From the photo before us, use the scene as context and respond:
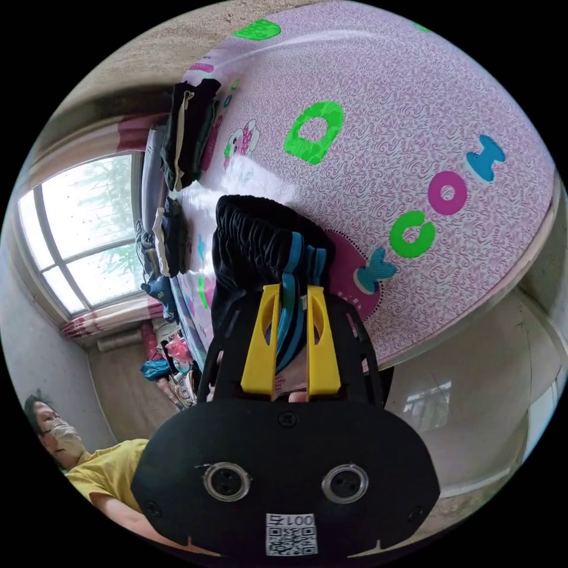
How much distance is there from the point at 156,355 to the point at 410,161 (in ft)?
11.38

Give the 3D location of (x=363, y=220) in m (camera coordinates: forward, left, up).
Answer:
(0.149, -0.078, 0.067)

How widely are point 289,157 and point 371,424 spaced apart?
271mm

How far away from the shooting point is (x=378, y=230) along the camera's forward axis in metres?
0.14

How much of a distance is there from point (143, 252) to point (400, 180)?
1784 millimetres

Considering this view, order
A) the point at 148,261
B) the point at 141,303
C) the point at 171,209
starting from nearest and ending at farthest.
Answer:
the point at 171,209 → the point at 148,261 → the point at 141,303

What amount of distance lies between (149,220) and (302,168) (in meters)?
1.62

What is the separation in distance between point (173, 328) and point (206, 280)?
2617mm

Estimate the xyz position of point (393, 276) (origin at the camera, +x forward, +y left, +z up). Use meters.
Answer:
(0.142, -0.104, 0.012)

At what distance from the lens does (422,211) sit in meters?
0.11

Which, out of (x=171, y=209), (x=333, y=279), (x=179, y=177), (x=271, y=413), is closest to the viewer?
(x=271, y=413)

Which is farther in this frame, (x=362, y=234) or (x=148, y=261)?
(x=148, y=261)

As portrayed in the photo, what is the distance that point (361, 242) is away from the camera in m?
0.16

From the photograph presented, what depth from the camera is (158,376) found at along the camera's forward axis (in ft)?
6.78

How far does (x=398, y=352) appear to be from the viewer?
150 mm

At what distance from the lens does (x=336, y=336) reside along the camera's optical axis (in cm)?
8.0

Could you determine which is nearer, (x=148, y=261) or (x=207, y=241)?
(x=207, y=241)

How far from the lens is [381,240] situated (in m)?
0.14

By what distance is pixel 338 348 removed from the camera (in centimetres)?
7.4

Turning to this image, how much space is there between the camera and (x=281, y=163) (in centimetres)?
20.1

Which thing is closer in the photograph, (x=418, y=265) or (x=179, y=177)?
(x=418, y=265)

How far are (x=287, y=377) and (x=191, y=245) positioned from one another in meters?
0.65

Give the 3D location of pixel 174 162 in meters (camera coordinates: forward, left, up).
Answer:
(0.356, 0.344, 0.387)
